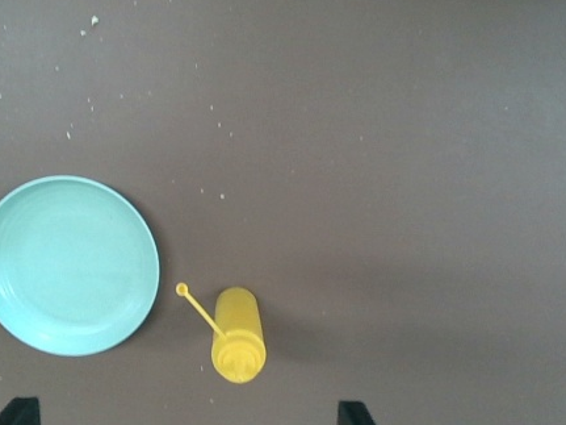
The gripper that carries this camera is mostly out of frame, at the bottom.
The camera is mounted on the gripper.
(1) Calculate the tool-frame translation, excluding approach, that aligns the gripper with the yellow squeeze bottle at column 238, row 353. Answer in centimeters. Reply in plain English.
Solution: To center the yellow squeeze bottle at column 238, row 353 on the tool axis, the gripper moves 2.2cm to the right and 7.7cm down.
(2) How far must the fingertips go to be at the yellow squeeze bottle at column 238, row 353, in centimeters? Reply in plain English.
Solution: The distance separating the yellow squeeze bottle at column 238, row 353 from the fingertips is 27.2cm.
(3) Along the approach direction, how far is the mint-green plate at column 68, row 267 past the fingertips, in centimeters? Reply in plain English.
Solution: Projected onto the approach axis, the distance from the fingertips to the mint-green plate at column 68, row 267 comes to 40.9cm.
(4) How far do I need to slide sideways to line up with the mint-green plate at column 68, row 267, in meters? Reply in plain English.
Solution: The horizontal offset in the image from the tool tip to the mint-green plate at column 68, row 267 is 0.165m to the left.
